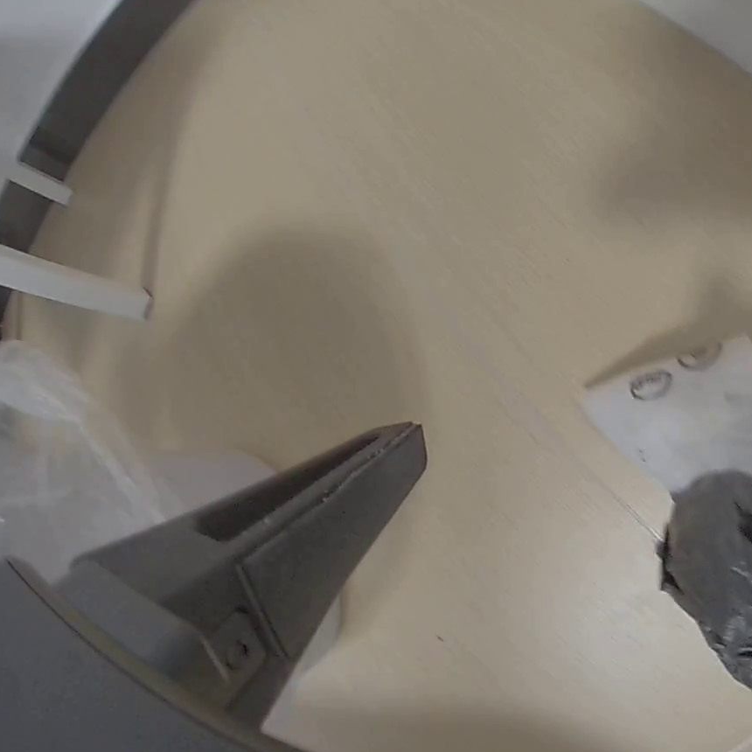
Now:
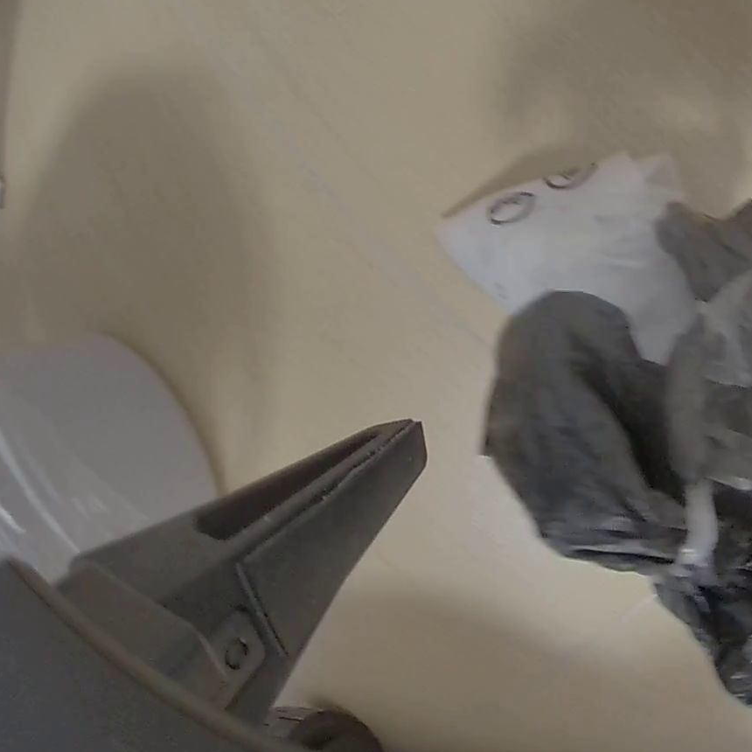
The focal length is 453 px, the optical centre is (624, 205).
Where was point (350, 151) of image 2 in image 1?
[503, 326]
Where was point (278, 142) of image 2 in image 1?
[438, 313]
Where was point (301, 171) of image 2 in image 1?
[458, 340]
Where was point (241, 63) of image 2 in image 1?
[405, 241]
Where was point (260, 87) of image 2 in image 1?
[422, 264]
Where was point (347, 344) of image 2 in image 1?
[490, 492]
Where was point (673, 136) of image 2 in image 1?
out of view
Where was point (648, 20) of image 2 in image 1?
out of view
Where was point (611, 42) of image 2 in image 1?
[727, 235]
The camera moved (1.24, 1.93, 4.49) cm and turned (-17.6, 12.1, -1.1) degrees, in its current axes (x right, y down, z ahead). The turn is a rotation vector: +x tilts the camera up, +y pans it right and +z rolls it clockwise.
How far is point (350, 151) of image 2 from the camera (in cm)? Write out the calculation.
Match in image 1: (503, 326)
Lens distortion: too large to triangulate
Depth: about 22.0 cm
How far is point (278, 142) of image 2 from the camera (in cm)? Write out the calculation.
Match in image 1: (438, 313)
Lens distortion: too large to triangulate
Depth: about 21.6 cm
